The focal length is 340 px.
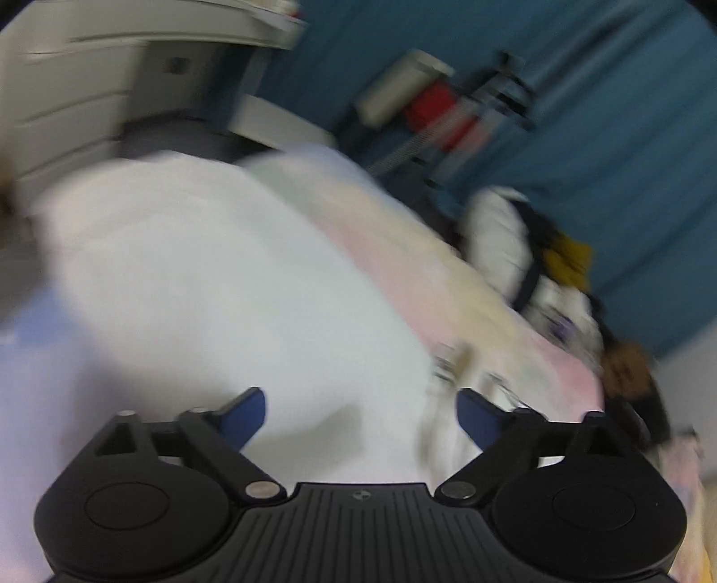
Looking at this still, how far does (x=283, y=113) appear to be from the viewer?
1196 mm

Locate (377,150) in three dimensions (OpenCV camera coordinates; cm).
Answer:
(6.7, -71.1, 141.4)

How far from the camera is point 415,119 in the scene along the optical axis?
48.70 inches

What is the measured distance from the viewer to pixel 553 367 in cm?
61.7

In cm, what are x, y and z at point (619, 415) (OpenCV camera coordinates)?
(101.8, 42.3, 99.3)

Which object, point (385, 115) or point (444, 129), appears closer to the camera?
point (385, 115)

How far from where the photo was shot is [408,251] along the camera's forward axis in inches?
20.00

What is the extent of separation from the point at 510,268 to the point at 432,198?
20.44 inches

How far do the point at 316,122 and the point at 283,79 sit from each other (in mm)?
301

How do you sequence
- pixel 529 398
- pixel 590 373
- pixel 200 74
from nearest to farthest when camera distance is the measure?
1. pixel 529 398
2. pixel 590 373
3. pixel 200 74

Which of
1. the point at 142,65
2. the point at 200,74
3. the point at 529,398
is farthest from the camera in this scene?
the point at 200,74

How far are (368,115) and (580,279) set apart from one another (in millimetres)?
994

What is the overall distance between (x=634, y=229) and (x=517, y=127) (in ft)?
2.452

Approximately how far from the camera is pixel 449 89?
113.4 centimetres

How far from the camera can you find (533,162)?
1.243 meters

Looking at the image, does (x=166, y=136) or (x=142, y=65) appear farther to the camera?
(x=166, y=136)

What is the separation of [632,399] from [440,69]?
5.872ft

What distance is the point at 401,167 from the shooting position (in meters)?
1.395

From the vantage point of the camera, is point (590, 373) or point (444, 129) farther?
point (444, 129)

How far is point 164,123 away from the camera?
4.503 ft

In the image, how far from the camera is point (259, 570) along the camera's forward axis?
1.59 inches

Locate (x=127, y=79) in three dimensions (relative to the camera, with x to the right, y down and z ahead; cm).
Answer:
(-69.9, -67.9, 63.6)

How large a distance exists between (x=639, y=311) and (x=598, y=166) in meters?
0.812
